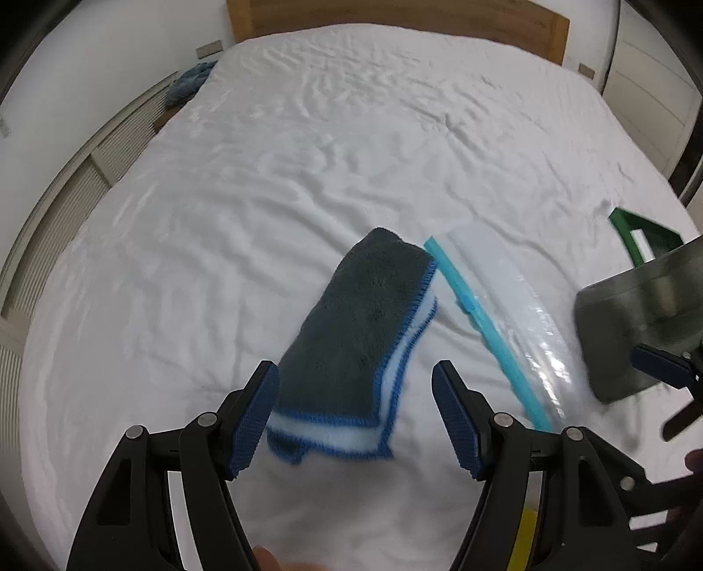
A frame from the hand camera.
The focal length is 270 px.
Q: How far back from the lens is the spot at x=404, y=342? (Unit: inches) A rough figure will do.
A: 7 in
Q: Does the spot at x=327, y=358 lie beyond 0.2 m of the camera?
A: No
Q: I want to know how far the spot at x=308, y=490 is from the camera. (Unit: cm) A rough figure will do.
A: 15 cm
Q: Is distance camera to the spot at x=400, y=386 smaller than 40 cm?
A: Yes
